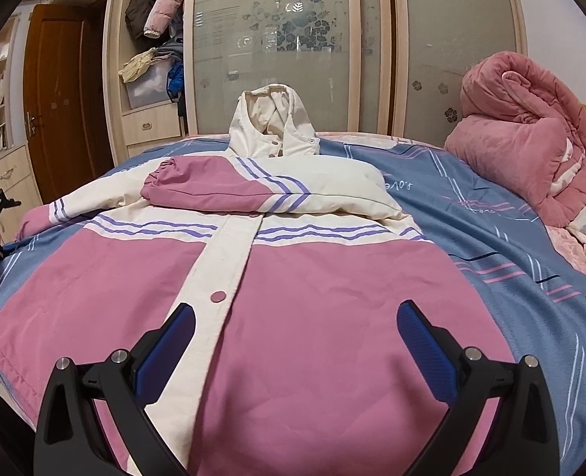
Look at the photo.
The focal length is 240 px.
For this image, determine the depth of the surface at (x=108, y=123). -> The camera is 1.004 meters from the surface at (x=108, y=123).
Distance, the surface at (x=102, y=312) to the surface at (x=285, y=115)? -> approx 0.605 meters
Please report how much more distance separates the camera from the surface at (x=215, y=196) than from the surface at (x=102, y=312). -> Depth difference is 0.179 meters.
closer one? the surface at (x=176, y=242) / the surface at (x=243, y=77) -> Pretty sure it's the surface at (x=176, y=242).
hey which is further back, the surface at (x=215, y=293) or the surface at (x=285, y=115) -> The farther one is the surface at (x=285, y=115).
